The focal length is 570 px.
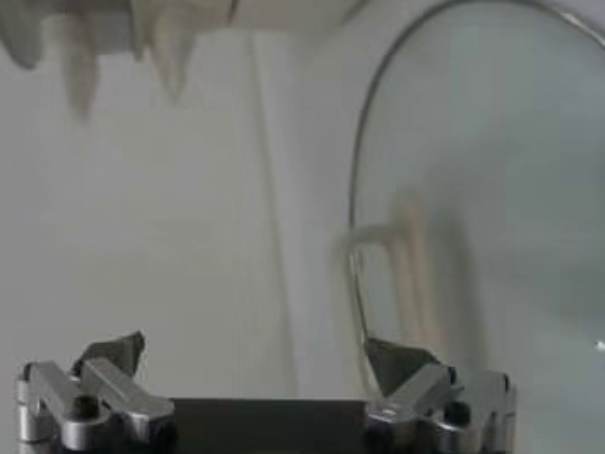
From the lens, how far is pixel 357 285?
442mm

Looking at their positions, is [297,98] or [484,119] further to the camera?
[297,98]

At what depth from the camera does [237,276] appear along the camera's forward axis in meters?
0.66

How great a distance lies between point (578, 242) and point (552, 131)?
1.75 inches

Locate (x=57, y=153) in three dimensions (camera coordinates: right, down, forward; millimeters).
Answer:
(-275, -82, 602)

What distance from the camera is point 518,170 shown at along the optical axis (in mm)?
256

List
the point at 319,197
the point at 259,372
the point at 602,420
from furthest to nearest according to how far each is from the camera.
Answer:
the point at 259,372 → the point at 319,197 → the point at 602,420

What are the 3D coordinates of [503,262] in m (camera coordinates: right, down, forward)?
(0.092, 0.017, 0.277)

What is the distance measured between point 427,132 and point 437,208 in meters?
0.04

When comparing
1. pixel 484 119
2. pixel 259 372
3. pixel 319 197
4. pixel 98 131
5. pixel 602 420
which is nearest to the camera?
pixel 602 420

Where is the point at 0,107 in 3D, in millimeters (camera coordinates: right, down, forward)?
(-335, -133, 584)

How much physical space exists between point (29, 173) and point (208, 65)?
0.781ft

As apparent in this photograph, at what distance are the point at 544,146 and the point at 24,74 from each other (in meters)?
0.55

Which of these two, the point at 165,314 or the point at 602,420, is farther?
the point at 165,314

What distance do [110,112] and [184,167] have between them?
0.10m

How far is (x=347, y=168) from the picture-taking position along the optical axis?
0.44 metres

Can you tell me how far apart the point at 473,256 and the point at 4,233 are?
0.51 metres

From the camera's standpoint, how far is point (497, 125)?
10.38 inches

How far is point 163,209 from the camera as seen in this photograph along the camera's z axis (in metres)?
0.64

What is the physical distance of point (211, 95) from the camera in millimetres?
648

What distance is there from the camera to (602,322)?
0.23m

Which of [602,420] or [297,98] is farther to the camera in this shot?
[297,98]

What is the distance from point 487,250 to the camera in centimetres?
28.7
